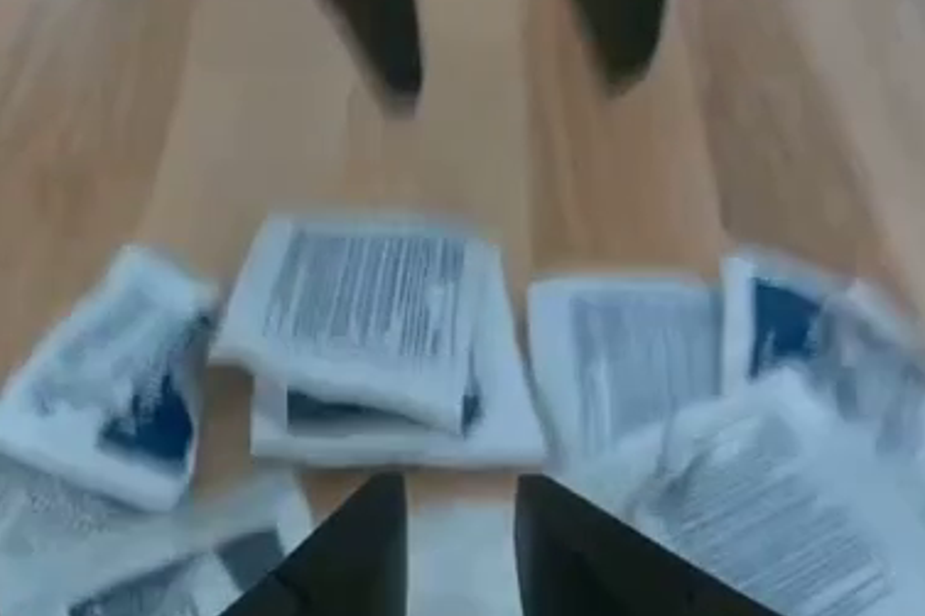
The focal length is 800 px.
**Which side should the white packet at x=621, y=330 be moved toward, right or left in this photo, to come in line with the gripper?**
left

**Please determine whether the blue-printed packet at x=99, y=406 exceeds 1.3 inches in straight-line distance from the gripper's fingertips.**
yes

